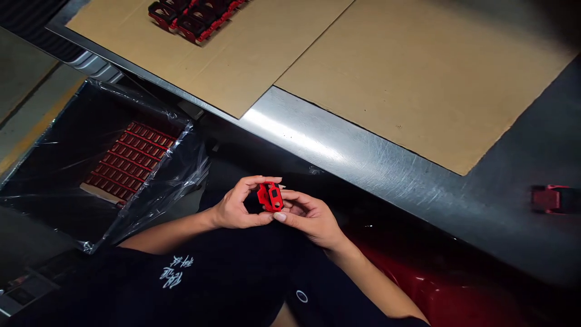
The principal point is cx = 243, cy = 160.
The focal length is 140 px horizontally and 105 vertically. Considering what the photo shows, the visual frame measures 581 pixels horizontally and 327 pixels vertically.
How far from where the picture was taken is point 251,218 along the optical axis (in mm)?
216

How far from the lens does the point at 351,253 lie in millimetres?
207

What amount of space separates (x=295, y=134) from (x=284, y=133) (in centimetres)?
2.0

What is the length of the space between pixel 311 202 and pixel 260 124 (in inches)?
7.86

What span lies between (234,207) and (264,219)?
0.050 meters

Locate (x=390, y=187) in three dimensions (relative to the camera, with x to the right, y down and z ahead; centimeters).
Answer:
(27.6, 6.6, 26.9)

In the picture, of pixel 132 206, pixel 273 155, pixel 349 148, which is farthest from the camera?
pixel 273 155

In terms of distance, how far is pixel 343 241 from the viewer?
20.5cm

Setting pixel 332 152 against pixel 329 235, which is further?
pixel 332 152

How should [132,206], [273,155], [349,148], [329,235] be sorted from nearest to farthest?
[329,235]
[349,148]
[132,206]
[273,155]

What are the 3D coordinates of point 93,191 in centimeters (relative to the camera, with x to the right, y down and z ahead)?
(-63.4, 17.5, 60.6)

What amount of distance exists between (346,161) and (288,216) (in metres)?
0.179

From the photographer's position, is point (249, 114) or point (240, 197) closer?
point (240, 197)

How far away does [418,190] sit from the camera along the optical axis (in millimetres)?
267

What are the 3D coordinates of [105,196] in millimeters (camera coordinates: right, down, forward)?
(-581, 200, 603)

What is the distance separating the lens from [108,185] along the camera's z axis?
608mm

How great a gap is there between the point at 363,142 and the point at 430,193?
0.583 feet

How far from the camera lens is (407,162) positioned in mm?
268

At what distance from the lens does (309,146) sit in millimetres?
272

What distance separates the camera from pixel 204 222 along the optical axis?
0.250 m

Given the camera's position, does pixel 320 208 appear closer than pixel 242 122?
Yes

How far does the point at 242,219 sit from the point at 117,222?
40.1 centimetres

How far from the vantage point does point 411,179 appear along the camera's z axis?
0.268 meters
